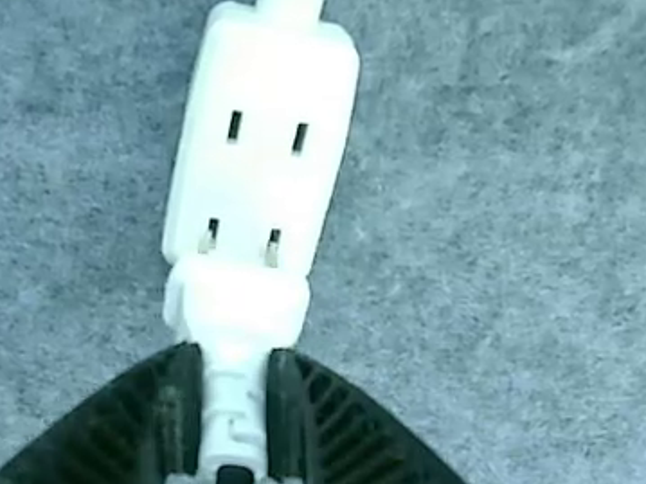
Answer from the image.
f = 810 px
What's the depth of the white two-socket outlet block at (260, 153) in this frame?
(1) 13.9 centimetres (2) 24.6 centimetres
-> 1
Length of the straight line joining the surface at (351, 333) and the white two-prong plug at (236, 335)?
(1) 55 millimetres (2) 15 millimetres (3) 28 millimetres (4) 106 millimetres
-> 1
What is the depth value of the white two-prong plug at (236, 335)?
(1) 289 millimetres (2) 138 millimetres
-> 2
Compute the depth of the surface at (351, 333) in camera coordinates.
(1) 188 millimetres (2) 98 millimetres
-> 1
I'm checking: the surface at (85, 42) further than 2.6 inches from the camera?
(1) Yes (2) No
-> 1
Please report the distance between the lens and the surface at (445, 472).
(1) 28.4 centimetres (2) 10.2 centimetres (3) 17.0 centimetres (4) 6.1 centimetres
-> 2
